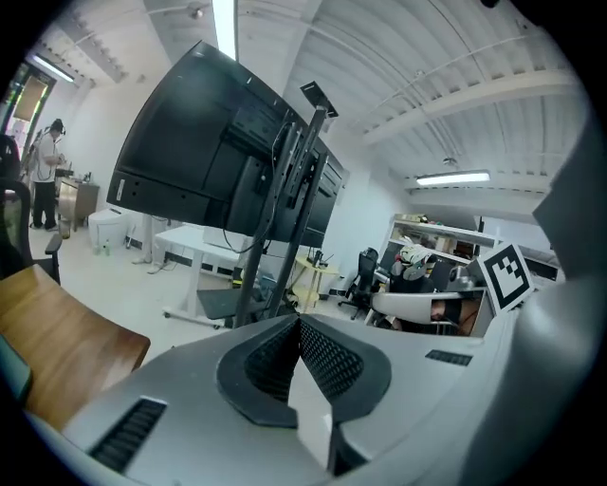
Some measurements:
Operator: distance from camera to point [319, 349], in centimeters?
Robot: 7.9 centimeters
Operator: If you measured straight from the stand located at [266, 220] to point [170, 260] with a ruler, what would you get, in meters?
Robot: 2.257 meters
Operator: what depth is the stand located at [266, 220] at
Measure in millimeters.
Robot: 524 millimeters
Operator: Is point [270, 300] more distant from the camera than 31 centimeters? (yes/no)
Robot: Yes
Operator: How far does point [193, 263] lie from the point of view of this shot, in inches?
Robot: 36.4 inches
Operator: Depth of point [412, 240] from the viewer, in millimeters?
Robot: 2800 millimeters
